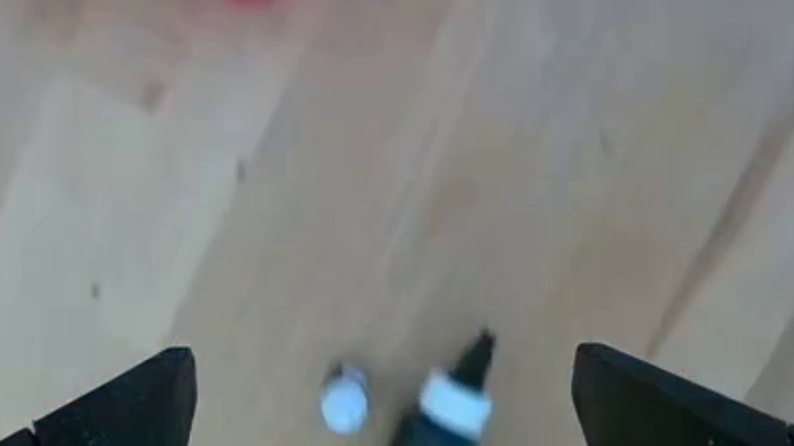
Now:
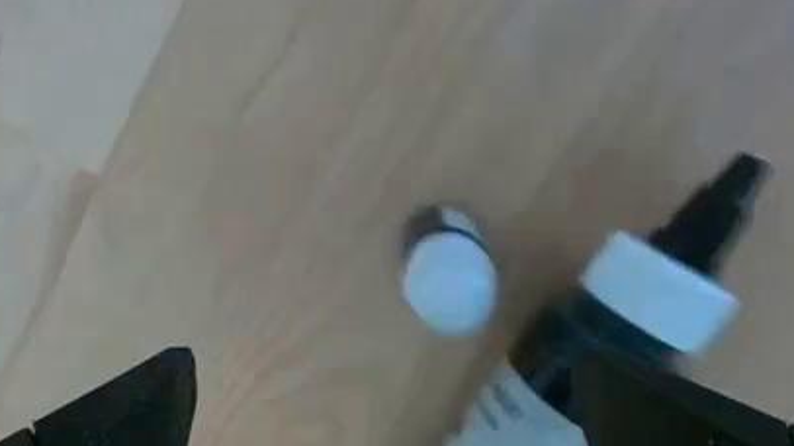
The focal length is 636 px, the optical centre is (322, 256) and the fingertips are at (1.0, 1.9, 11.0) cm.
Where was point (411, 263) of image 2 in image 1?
[326, 395]
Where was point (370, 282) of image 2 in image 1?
[309, 408]
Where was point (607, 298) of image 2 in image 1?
[431, 409]
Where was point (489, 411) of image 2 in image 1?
out of view
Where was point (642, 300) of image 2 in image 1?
[447, 409]
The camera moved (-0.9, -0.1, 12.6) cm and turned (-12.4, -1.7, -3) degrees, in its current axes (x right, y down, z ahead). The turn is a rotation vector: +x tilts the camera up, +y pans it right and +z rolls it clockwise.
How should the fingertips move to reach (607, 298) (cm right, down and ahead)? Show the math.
Same point in image 1: (431, 409)
Lens distortion: small
Without the rotation = (431, 409) rotated by (12.4, 1.7, 3) degrees = (443, 275)
Disparity in x = 443 - 607 = -164 px
Pixels from centre = 443 - 322 = 121 px
Depth = (focal length × move right - pixels from centre × move ahead) / disparity = (636 × (-0.9) - 121 × 12.6) / (-164) = (-572.4 - 1524.6) / (-164) = -2097 / (-164) = 12.8 cm
Right of the camera = (x - centre x) × depth / focal length = (607 - 322) × 12.8 / 636 = 5.7 cm
Down from the camera = (y - centre y) × depth / focal length = (298 - 256) × 12.8 / 636 = 0.8 cm
Offset = (right, down, depth) - fingertips = (5.7, 0.8, 12.8) - (1.0, 1.9, 11.0) = (4.7, -1.1, 1.8) cm
Is that point where the fingertips would close? no
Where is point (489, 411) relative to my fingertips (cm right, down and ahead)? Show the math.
Same point in image 1: out of view, so can't triangulate
Depth ≈ 14.0 cm
Right of the camera = (x - centre x) × depth / focal length = (489 - 322) × 14.0 / 636 = 3.7 cm
Down from the camera = (y - centre y) × depth / focal length = (411 - 256) × 14.0 / 636 = 3.4 cm
Offset = (right, down, depth) - fingertips = (3.7, 3.4, 14.0) - (1.0, 1.9, 11.0) = (2.7, 1.5, 3.0) cm
Is that point where the fingertips would close? no
